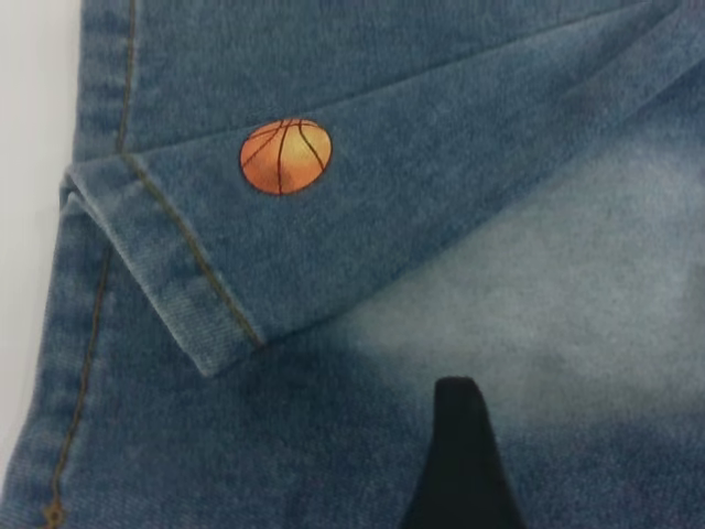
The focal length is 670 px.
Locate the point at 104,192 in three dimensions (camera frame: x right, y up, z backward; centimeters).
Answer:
(-7.1, 2.2, -19.0)

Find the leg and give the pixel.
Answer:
(331, 220)

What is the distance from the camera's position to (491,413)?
0.16 metres

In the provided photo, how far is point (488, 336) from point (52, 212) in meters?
0.13

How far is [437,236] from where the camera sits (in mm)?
179

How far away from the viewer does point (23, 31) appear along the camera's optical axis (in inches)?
8.69

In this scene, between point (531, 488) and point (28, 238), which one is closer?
point (531, 488)

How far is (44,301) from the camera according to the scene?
0.19 m

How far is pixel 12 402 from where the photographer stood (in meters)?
0.18

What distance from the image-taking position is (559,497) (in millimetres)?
149

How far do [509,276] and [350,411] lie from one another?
5.4 cm

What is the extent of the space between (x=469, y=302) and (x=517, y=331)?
0.54 inches

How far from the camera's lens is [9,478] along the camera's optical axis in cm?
16.3

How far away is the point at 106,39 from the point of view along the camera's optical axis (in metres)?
0.22

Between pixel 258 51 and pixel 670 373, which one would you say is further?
pixel 258 51

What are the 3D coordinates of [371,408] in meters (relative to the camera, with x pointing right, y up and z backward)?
(0.003, -0.033, -0.165)

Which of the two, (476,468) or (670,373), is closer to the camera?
(476,468)

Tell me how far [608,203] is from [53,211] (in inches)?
6.22
